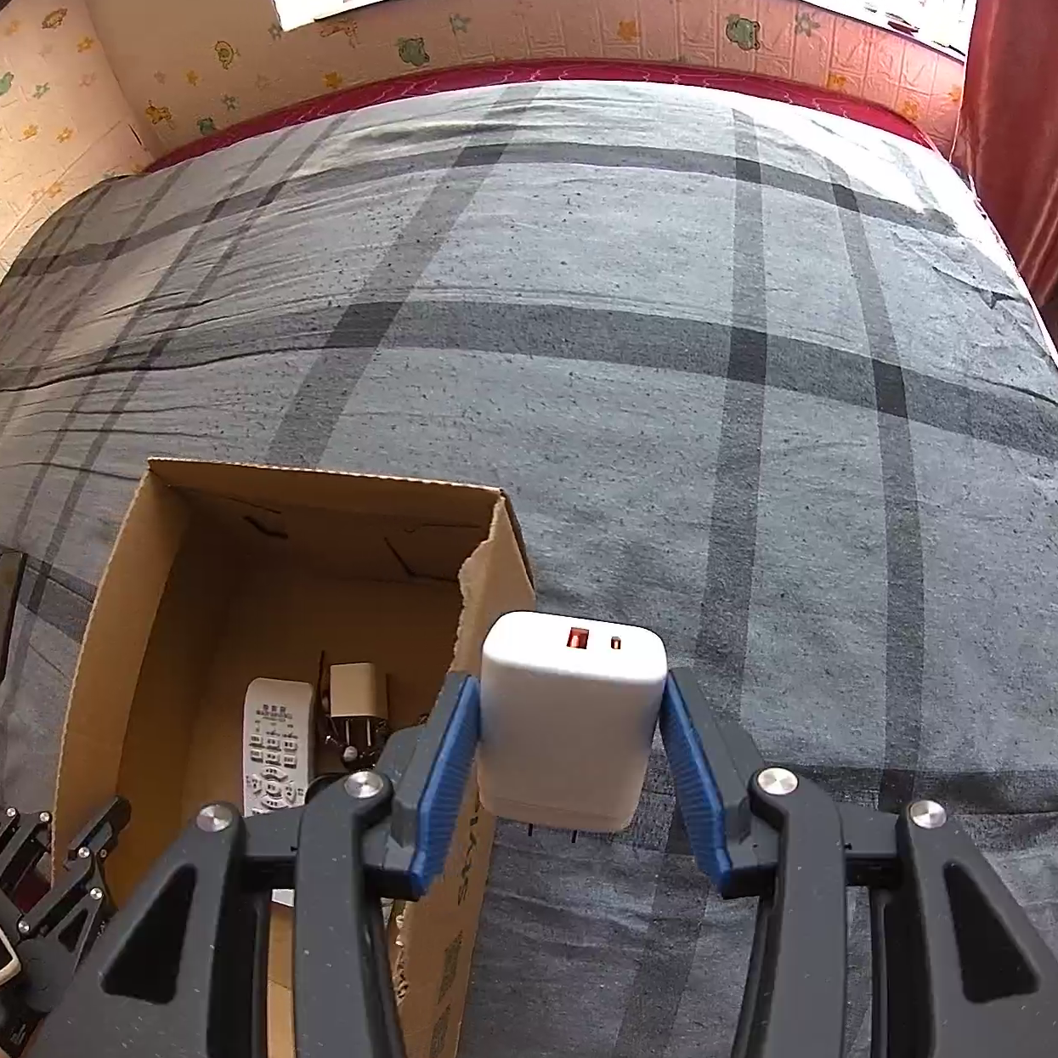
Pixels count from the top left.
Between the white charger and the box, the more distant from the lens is the box.
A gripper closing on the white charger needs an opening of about 37 mm.
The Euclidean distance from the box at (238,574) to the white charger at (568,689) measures 302 mm.
